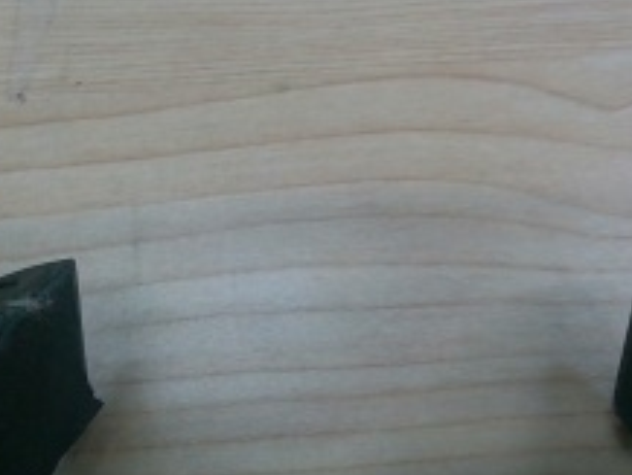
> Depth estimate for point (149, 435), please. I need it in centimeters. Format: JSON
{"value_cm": 9.9}
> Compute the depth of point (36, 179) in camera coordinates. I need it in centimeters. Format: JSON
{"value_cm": 12.3}
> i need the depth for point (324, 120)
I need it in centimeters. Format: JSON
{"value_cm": 13.0}
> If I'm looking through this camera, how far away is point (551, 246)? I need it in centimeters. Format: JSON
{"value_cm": 11.6}
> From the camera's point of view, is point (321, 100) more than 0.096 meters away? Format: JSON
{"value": true}
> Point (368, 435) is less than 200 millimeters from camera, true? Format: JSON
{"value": true}
